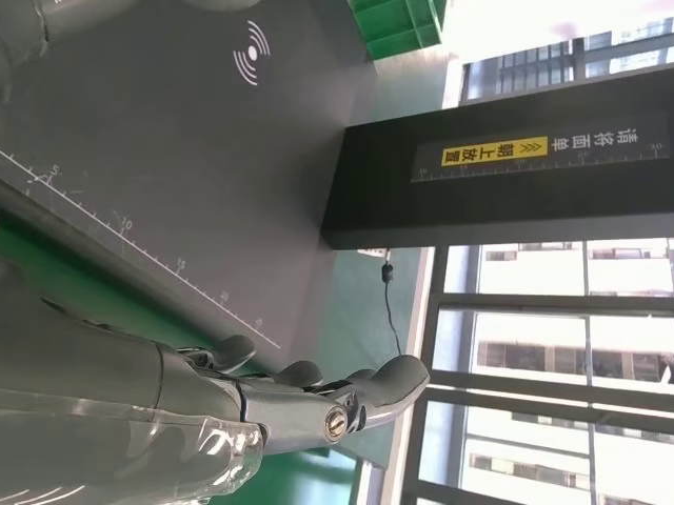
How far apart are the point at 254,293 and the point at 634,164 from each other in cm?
29.4

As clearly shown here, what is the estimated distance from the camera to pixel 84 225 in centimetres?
22.4

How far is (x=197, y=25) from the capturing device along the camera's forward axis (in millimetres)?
306

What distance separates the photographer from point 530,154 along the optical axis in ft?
1.253

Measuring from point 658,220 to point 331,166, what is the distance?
27.2cm

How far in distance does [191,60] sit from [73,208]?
0.452 ft

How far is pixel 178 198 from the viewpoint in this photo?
28.1 centimetres

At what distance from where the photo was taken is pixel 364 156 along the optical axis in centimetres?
45.7

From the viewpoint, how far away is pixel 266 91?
14.68 inches

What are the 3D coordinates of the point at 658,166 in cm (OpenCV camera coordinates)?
(22.6, -6.1, 33.4)

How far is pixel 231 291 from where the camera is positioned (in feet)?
1.049

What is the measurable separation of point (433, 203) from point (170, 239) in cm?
22.5

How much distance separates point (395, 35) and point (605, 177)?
0.339m

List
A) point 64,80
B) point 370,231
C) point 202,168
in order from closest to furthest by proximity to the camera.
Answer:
point 64,80
point 202,168
point 370,231

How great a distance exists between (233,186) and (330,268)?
0.155 metres

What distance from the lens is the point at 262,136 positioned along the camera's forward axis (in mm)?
365

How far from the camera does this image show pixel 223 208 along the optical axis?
319 mm

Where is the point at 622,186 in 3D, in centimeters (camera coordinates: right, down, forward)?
(20.5, -4.7, 33.9)

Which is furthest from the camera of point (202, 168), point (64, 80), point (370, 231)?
point (370, 231)

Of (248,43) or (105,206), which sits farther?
(248,43)

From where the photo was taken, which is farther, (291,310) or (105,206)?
(291,310)

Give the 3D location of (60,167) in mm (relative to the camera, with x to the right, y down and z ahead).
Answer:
(-136, -42, 213)

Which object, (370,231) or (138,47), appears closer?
(138,47)
